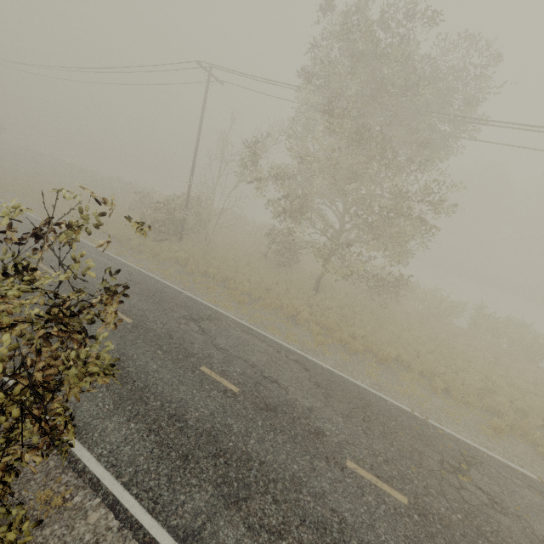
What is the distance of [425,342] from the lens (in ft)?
50.1

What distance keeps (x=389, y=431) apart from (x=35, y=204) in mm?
28392

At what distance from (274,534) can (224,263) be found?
15438 millimetres

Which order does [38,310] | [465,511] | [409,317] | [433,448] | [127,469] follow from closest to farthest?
[38,310] → [127,469] → [465,511] → [433,448] → [409,317]

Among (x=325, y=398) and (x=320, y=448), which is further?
(x=325, y=398)

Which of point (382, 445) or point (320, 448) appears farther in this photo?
point (382, 445)

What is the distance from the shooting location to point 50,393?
3875 mm

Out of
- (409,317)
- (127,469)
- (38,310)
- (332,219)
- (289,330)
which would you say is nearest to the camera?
(38,310)

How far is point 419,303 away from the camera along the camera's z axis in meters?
20.6

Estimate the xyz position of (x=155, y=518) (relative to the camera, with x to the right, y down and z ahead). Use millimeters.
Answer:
(-2189, 4644, 5133)

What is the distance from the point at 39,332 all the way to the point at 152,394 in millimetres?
4695

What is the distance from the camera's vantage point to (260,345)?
36.0 feet

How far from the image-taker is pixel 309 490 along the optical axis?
6164 mm

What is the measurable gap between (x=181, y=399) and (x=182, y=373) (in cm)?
99

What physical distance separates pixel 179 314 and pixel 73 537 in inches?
294

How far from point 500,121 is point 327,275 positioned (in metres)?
13.4

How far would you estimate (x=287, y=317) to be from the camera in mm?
14250

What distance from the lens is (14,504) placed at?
496 cm

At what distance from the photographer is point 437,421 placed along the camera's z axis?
9.59m

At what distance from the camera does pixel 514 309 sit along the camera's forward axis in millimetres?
29578

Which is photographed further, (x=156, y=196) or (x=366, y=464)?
(x=156, y=196)
